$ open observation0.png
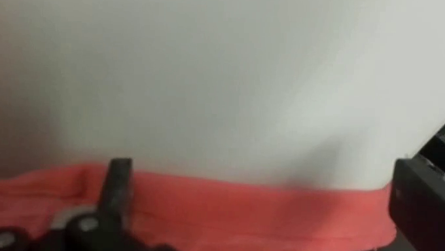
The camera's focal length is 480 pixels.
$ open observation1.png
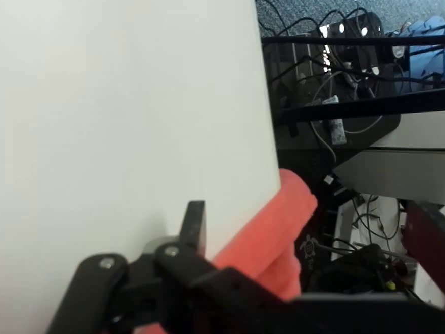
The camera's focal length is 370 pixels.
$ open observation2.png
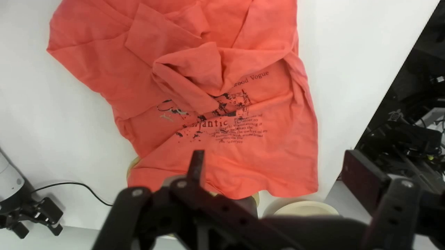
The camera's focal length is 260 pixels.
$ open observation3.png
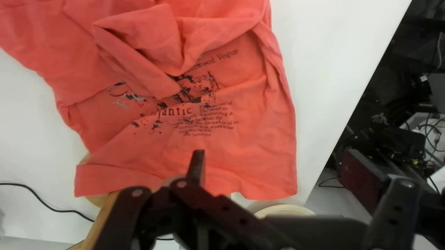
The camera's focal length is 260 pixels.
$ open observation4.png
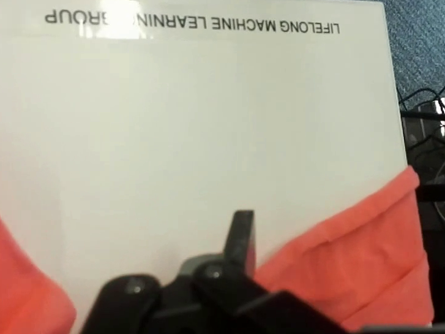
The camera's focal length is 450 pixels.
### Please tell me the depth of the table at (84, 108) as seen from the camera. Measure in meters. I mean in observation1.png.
0.170

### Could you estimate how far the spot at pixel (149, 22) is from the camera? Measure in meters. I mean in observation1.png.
0.183

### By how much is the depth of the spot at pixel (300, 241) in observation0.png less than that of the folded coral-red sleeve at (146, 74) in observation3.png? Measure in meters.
0.153

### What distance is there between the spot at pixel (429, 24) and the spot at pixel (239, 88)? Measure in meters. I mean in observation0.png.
0.069

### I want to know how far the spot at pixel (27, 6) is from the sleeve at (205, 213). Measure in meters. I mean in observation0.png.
0.097

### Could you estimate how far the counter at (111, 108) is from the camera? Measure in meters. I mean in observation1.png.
0.176

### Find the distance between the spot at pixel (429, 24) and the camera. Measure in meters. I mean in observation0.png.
0.174

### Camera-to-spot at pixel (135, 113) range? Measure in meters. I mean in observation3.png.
0.413

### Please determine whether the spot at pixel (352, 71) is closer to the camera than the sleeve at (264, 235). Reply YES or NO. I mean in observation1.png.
NO

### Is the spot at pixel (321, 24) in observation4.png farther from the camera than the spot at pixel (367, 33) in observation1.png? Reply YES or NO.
NO

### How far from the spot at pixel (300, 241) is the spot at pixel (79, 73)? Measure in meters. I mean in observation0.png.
0.106

